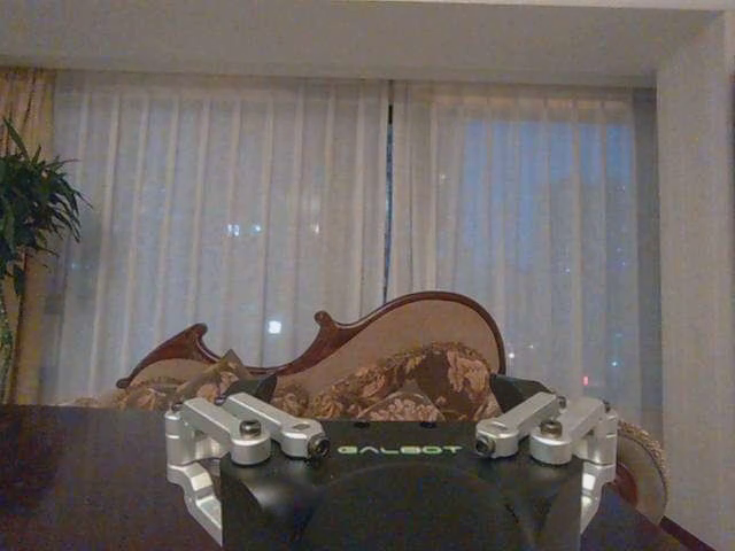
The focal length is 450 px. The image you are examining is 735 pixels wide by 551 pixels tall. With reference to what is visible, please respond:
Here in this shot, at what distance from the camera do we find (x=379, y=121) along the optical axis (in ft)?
8.970

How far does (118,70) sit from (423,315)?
90.06 inches

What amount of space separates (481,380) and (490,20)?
1.558 metres

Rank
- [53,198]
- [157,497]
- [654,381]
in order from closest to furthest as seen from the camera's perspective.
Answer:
[157,497] < [53,198] < [654,381]

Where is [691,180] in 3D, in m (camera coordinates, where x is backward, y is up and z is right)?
(-1.970, 0.429, 1.453)

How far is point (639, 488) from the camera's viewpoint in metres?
1.079

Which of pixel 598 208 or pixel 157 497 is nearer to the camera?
pixel 157 497

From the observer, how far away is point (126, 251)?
2.678 meters

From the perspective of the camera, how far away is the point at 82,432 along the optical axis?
24.78 inches

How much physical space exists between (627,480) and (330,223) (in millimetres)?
1978

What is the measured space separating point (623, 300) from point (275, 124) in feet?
7.627

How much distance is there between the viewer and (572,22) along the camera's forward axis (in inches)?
76.56

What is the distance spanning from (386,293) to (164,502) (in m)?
2.264

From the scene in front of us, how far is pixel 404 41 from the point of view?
218.8 cm

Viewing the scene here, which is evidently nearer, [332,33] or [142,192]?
[332,33]

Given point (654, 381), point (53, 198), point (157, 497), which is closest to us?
point (157, 497)

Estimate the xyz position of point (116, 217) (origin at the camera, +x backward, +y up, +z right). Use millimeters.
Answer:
(-2691, 364, -1488)

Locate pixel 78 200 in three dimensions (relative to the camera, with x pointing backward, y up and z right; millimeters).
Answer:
(-2666, 465, -1703)

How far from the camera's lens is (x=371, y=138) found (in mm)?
2721

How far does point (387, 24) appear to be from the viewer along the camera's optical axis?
2.048 m

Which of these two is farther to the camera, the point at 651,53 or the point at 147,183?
the point at 147,183

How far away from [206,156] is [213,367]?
4.912 feet

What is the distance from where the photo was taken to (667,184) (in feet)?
7.012
